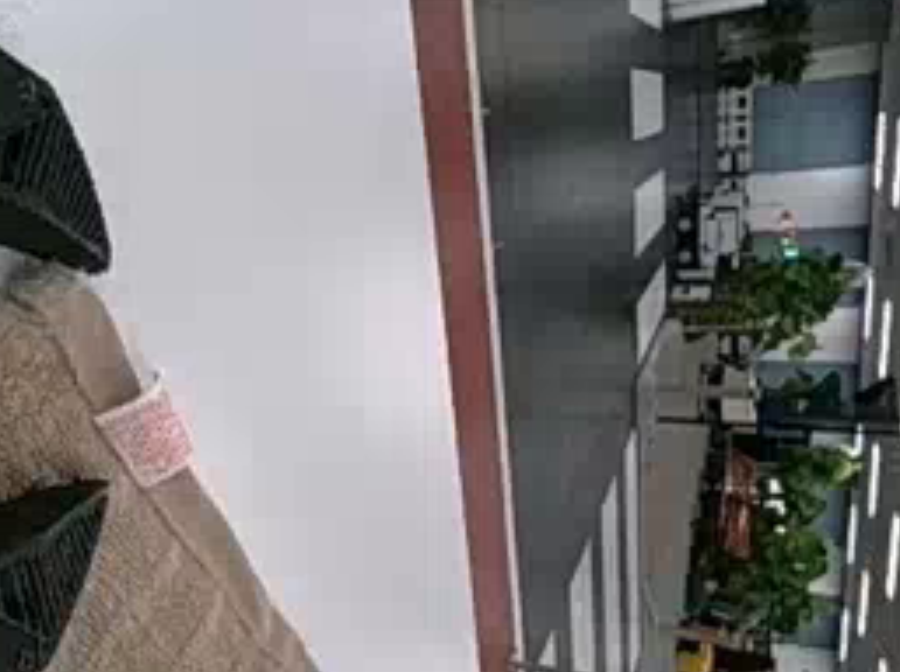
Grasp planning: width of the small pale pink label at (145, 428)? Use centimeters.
1.9
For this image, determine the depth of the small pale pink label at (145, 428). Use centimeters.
20.5
